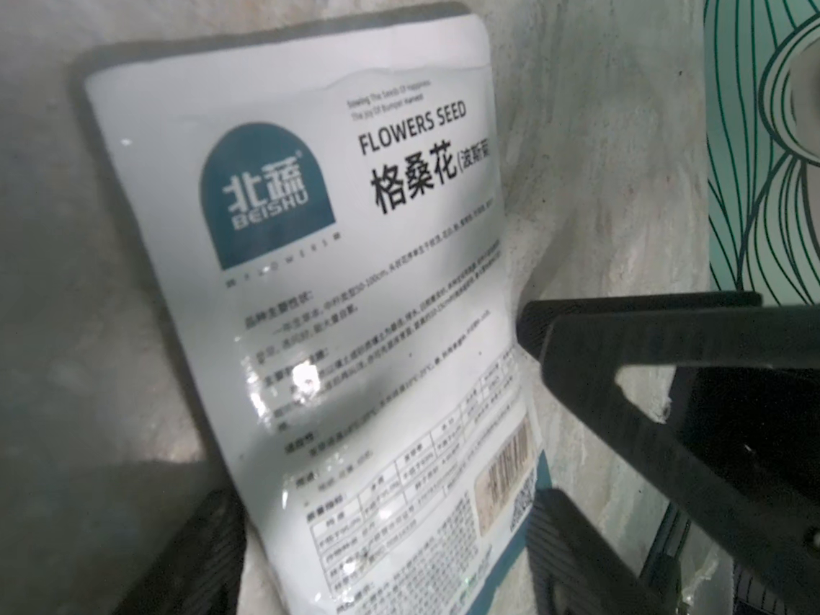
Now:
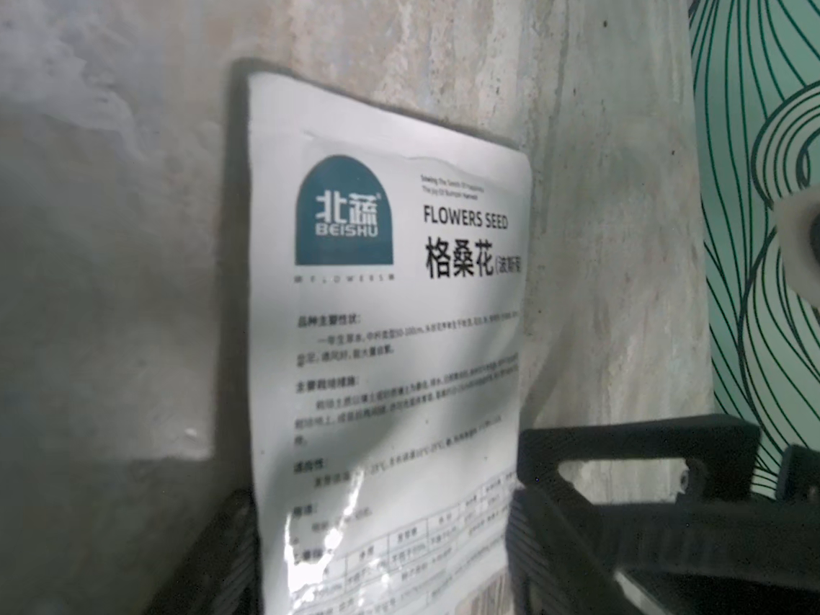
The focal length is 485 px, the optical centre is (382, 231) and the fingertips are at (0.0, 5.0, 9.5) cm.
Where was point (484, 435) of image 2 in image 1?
[474, 335]
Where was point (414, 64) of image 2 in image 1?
out of view
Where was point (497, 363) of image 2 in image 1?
[477, 261]
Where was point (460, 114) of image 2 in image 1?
out of view
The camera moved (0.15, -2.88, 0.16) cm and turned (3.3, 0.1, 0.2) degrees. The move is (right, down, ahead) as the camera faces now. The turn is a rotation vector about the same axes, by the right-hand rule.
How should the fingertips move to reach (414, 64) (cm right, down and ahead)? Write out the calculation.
Match in image 1: out of view, so can't triangulate
Depth ≈ 13.0 cm
Right of the camera ≈ 0.9 cm
Down from the camera ≈ -4.2 cm
From the fingertips = (right, down, depth) - fingertips = (0.9, -4.2, 13.0) - (0.0, 5.0, 9.5) = (0.9, -9.2, 3.5) cm
Between the fingers? no
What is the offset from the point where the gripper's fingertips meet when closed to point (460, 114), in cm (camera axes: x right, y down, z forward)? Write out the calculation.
Match in image 1: out of view, so can't triangulate
Depth ≈ 14.5 cm
Right of the camera ≈ 2.3 cm
Down from the camera ≈ -3.3 cm
From the fingertips = (right, down, depth) - fingertips = (2.3, -3.3, 14.5) - (0.0, 5.0, 9.5) = (2.3, -8.3, 5.0) cm
Between the fingers? no
